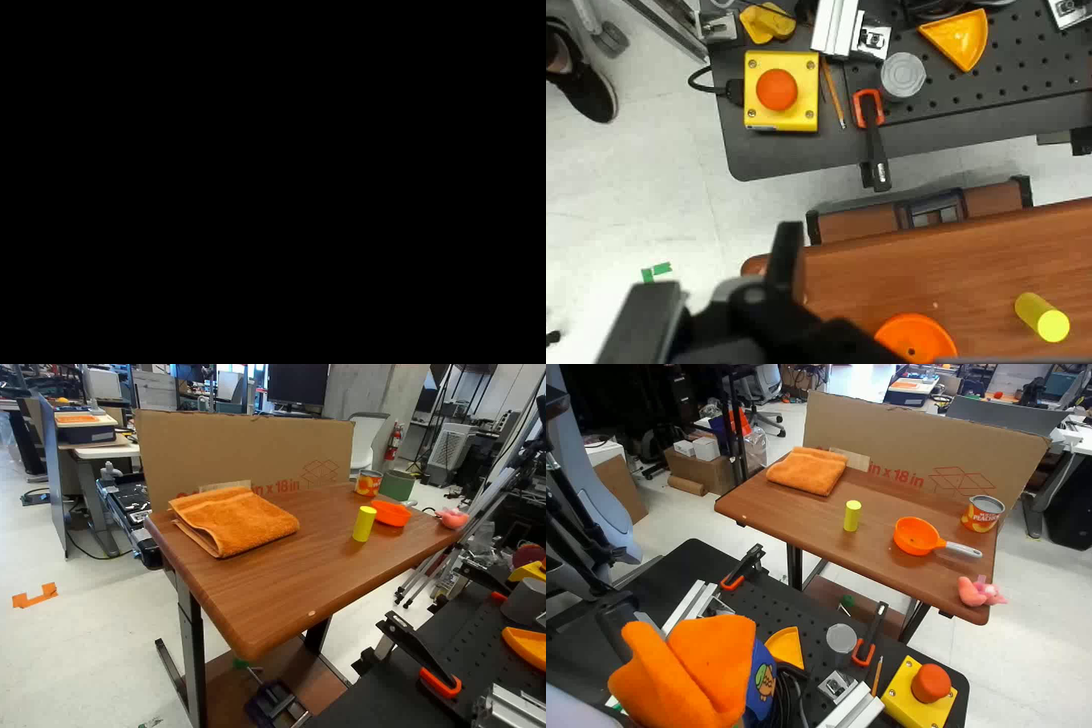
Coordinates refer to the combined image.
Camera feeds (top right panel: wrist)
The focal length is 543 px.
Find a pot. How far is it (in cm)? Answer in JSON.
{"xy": [916, 337], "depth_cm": 56.0}
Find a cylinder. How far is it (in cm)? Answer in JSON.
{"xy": [1044, 318], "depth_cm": 51.3}
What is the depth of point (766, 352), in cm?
10.7
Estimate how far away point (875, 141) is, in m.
0.568
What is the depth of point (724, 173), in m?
1.361
